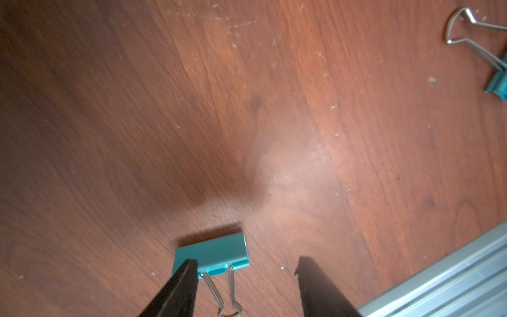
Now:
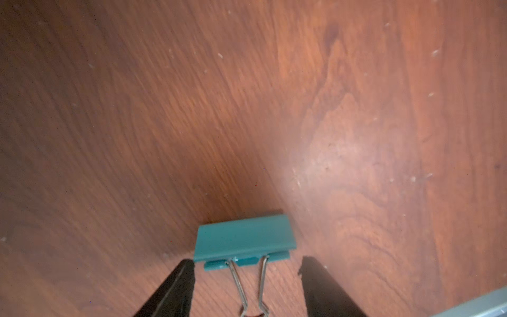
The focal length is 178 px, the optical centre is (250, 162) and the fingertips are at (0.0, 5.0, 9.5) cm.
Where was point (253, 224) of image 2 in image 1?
[218, 243]
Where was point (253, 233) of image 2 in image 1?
[218, 250]
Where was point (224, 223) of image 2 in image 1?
[196, 244]
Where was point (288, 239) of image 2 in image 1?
[248, 250]
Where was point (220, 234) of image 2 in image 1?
[193, 253]
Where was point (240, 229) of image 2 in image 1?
[208, 248]
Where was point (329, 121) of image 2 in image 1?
[265, 161]
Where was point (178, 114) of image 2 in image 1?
[151, 169]
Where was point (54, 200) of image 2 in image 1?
[60, 242]
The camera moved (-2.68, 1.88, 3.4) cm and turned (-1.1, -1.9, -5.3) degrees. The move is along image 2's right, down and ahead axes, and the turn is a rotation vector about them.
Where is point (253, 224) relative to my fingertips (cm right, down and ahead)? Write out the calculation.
Same point in image 1: (218, 243)
Lens distortion: small
Without the rotation = (218, 243) rotated by (1.1, 1.9, 5.3) degrees = (217, 235)
Parallax in x = 217 - 253 = -36 px
Pixels from centre = 217 - 250 = -33 px
Depth = (focal length * move right - pixels from centre * move ahead) / parallax = (178 * (-2.68) - (-33) * 3.4) / (-36) = (-477.04 - (-112.2)) / (-36) = -364.84 / (-36) = 10.1 cm
Right of the camera: about 0.2 cm
Down from the camera: about 3.3 cm
Offset = (right, down, depth) - fingertips = (0.2, 3.3, 10.1) - (0.0, 5.0, 9.5) = (0.2, -1.7, 0.6) cm
Would closing now pinch that exact spot? maybe
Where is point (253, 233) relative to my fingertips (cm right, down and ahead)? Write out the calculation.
Same point in image 1: (218, 250)
Lens distortion: small
Without the rotation = (218, 250) rotated by (1.1, 1.9, 5.3) degrees = (217, 242)
Parallax in x = 217 - 253 = -36 px
Pixels from centre = 217 - 250 = -33 px
Depth = (focal length * move right - pixels from centre * move ahead) / parallax = (178 * (-2.68) - (-33) * 3.4) / (-36) = (-477.04 - (-112.2)) / (-36) = -364.84 / (-36) = 10.1 cm
Right of the camera: about 0.2 cm
Down from the camera: about 3.8 cm
Offset = (right, down, depth) - fingertips = (0.2, 3.8, 10.1) - (0.0, 5.0, 9.5) = (0.2, -1.2, 0.6) cm
Would closing now pinch that exact spot? maybe
